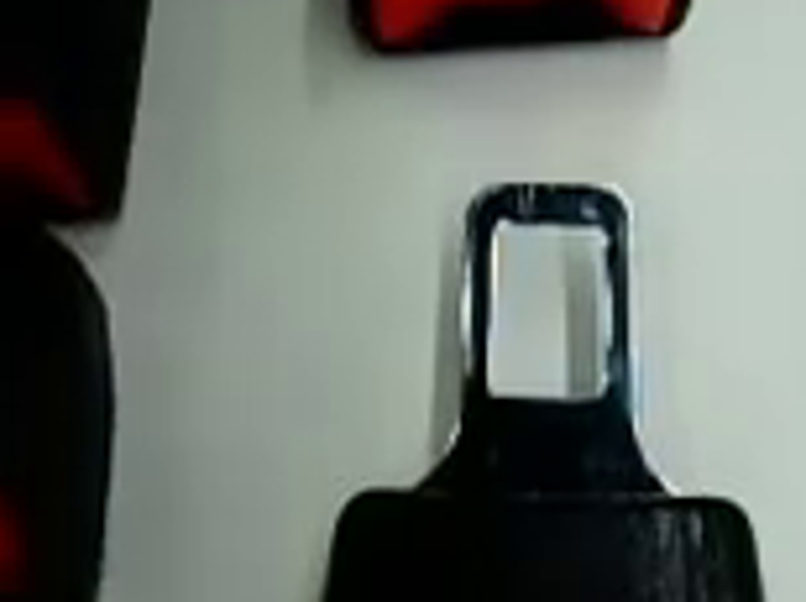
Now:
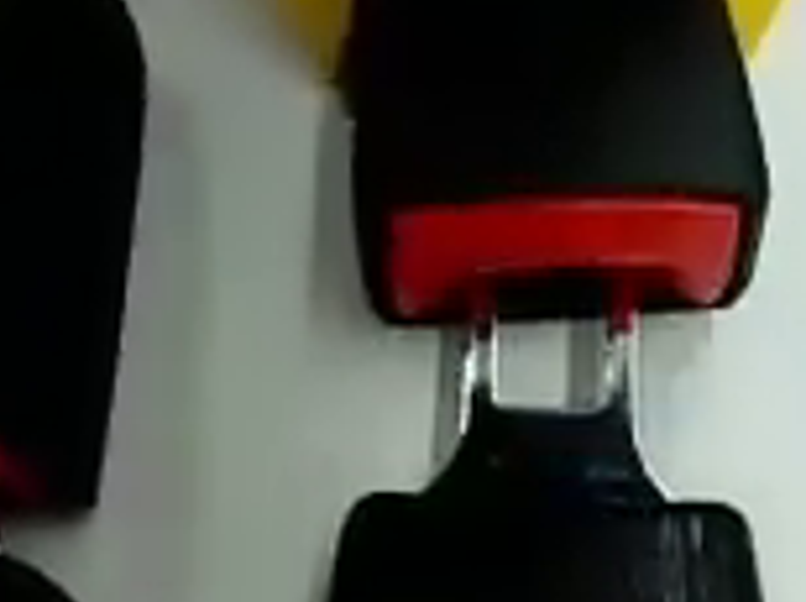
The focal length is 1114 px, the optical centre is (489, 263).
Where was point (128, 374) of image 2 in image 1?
[149, 111]
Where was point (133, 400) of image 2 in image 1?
[154, 132]
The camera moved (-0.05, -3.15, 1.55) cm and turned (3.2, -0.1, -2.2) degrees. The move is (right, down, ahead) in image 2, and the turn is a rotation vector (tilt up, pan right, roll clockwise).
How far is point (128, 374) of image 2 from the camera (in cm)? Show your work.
Same point in image 1: (149, 111)
Lens distortion: too large to triangulate
Estimated depth ~ 14.9 cm
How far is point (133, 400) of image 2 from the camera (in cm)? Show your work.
Same point in image 1: (154, 132)
Lens distortion: too large to triangulate
Estimated depth ~ 14.7 cm
